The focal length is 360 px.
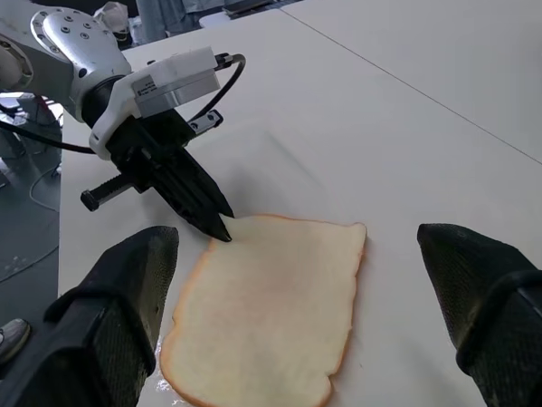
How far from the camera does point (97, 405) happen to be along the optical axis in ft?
0.196

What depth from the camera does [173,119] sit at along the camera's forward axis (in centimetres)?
26.4

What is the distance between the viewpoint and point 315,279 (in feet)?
0.742

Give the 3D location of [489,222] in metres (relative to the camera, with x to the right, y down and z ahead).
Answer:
(0.155, 0.014, 0.255)

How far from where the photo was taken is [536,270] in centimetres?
6.7

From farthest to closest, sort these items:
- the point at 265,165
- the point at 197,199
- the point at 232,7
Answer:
the point at 232,7 > the point at 265,165 > the point at 197,199

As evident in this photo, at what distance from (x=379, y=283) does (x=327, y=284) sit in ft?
0.118

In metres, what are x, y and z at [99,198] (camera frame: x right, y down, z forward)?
(-0.125, -0.004, 0.257)

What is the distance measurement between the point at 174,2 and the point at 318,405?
1.340 m

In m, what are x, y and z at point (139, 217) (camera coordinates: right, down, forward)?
(-0.109, 0.012, 0.296)

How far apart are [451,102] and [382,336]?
0.273 meters

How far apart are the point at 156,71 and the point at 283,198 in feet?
0.457

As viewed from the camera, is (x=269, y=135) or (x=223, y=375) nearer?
(x=223, y=375)

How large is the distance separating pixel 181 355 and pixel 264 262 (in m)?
0.077

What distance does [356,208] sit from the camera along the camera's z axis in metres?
0.281

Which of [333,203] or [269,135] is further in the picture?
[269,135]

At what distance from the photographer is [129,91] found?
0.217 m

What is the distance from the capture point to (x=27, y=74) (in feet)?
0.829

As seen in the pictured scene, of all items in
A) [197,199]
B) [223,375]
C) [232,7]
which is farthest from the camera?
[232,7]

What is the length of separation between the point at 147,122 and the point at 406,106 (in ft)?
0.872

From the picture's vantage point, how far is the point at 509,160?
0.983 ft

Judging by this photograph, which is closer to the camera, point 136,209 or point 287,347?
point 287,347

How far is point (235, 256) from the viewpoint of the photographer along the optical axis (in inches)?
9.66
